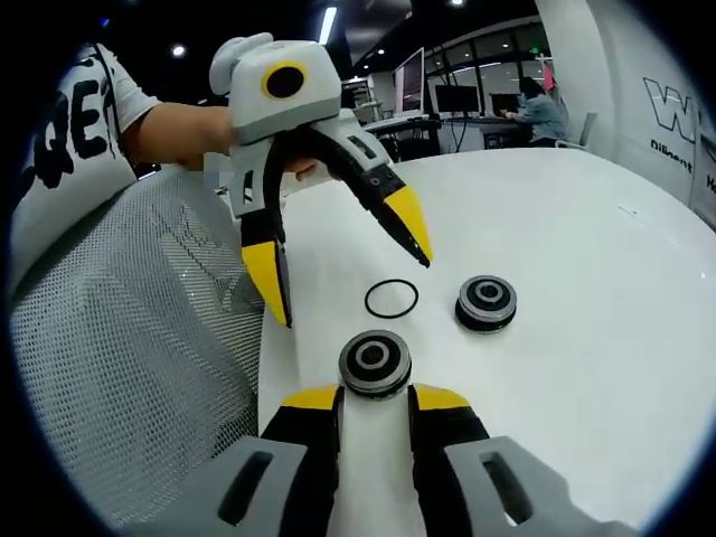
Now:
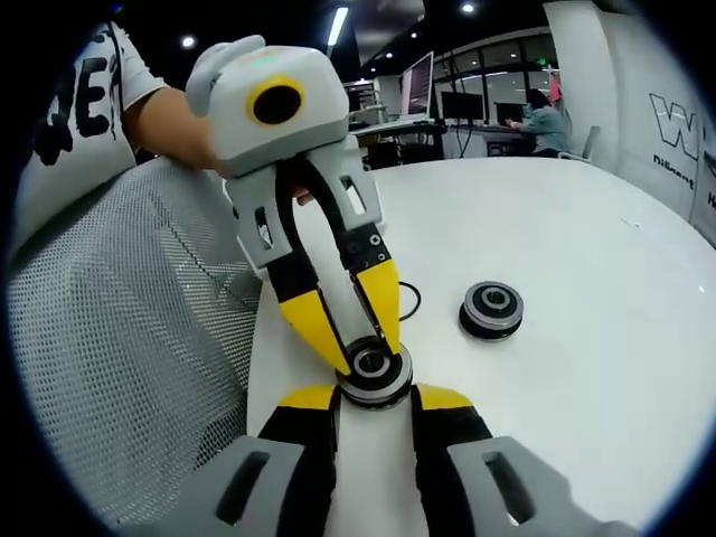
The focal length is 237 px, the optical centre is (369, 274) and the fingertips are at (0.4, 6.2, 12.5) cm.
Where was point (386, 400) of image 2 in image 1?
[387, 389]
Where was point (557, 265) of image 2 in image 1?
[551, 256]
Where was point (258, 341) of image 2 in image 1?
[266, 342]
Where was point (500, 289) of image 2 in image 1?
[493, 282]
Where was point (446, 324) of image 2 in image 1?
[443, 318]
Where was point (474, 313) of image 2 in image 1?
[469, 307]
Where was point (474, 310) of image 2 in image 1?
[469, 304]
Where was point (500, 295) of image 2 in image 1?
[493, 289]
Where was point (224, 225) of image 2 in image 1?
[226, 231]
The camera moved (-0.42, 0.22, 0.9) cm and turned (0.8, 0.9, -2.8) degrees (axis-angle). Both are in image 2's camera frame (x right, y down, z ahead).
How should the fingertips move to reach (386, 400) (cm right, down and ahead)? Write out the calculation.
In image 1: (387, 389)
Lens distortion: small
Corrected for the turn = (387, 389) rotated by (-0.8, -0.9, 2.8) degrees = (378, 394)
Shift in x = 378 - 386 = -8 px, too small to triangulate
Depth: about 10.6 cm
Right of the camera: about 0.9 cm
Down from the camera: about 6.3 cm
Offset = (right, down, depth) - fingertips = (0.9, 6.3, 10.6) - (0.4, 6.2, 12.5) = (0.5, 0.1, -1.9) cm
Between the fingers? yes
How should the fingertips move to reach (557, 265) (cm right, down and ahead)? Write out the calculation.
In image 1: (551, 256)
Lens distortion: too large to triangulate
Depth: about 17.4 cm
Right of the camera: about 18.1 cm
Down from the camera: about -0.8 cm
Offset = (right, down, depth) - fingertips = (18.1, -0.8, 17.4) - (0.4, 6.2, 12.5) = (17.7, -7.0, 4.9) cm
Between the fingers? no
